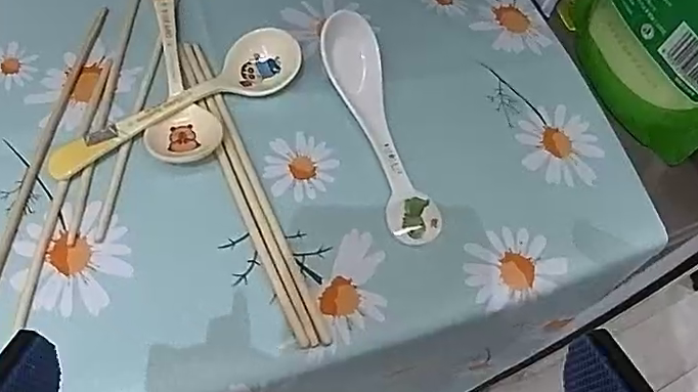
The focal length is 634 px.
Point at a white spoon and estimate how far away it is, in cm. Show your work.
Position in the image: (365, 104)
Opposite edges: (335, 12), (419, 245)
Size in the image = √((419 - 335)² + (245 - 12)²) = 248 px
Physical size ≈ 14.3 cm
Distance = focal length · physical size / size in the image = 634 · 14.3 / 248 = 36.6 cm
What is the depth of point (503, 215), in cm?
34.6
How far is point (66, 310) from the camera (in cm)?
28.0
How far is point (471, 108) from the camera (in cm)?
38.3
